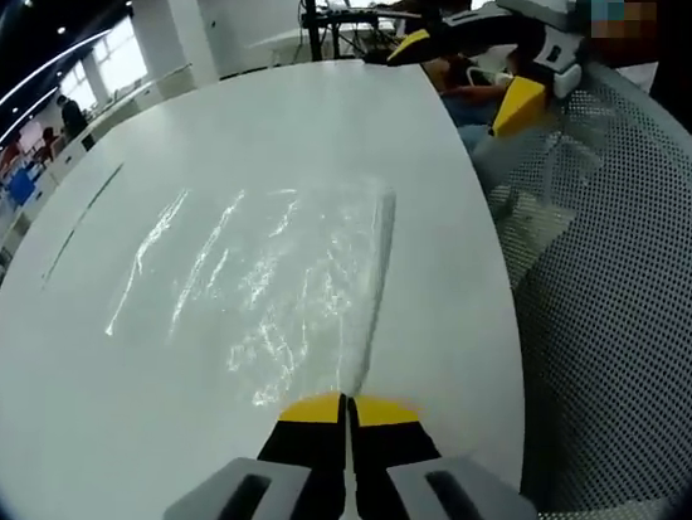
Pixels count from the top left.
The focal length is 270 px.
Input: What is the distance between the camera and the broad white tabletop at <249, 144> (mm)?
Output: The camera is 303 mm from the broad white tabletop at <249, 144>.
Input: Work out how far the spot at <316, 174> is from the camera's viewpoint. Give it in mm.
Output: 244 mm or so.
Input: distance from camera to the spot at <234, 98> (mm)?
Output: Looks like 456 mm.
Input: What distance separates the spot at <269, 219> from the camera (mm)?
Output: I'd estimate 213 mm.
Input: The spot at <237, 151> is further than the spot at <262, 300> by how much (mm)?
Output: Roughly 125 mm.
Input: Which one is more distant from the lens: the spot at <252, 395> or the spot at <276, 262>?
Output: I think the spot at <276, 262>.
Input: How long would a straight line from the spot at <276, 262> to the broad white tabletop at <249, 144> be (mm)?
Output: It comes to 204 mm.
